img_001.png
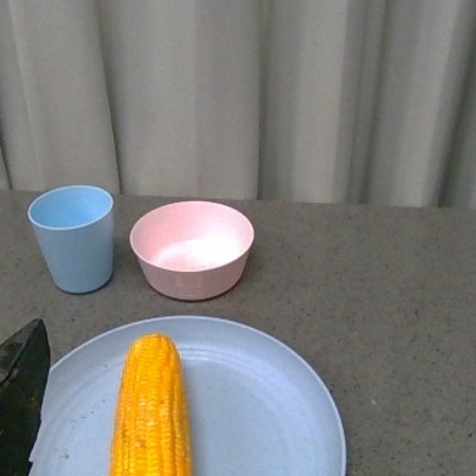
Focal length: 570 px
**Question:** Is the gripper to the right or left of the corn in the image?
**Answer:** right

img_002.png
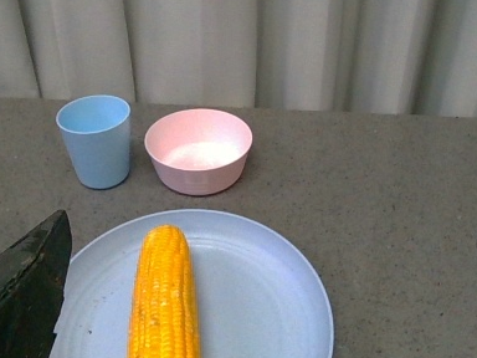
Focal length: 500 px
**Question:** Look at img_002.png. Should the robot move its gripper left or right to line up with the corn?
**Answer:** left

